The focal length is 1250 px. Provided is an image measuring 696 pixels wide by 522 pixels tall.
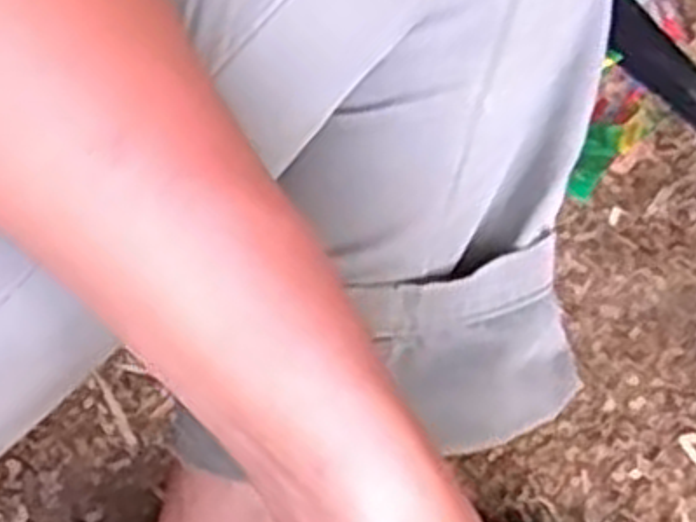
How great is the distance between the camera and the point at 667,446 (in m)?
0.642

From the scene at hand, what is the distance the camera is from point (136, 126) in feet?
1.046

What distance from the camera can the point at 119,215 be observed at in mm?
322

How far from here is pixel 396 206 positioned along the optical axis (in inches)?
17.38

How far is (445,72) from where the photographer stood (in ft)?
1.375

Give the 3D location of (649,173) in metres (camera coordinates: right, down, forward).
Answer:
(0.178, -0.052, 0.734)

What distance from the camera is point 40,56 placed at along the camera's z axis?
1.025 feet

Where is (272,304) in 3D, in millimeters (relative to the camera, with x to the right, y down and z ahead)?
(-19, 11, 326)

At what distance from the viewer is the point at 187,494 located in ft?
1.618

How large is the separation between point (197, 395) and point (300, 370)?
0.032 metres

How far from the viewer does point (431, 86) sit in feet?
1.382

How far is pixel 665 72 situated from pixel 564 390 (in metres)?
0.330

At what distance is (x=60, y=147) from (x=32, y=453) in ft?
1.091

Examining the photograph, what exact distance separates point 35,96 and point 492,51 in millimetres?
170

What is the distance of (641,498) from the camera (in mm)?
624

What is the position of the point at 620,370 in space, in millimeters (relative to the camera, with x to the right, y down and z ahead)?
(143, 57, 663)
